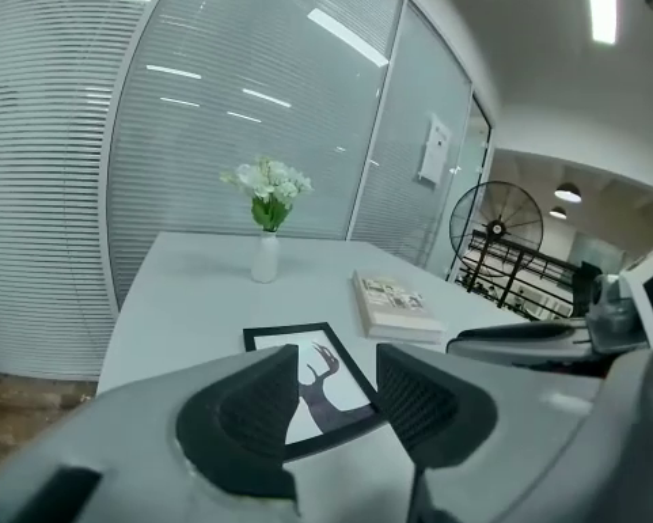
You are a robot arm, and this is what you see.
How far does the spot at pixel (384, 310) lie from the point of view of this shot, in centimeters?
About 41.5cm.
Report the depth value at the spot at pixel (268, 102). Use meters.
It's about 0.633m away.
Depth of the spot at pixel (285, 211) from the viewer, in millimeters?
The depth is 449mm.
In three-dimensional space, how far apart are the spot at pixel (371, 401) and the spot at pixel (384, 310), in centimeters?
About 20.2cm.
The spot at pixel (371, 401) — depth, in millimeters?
I'd estimate 243mm.
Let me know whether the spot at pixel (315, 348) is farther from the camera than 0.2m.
Yes
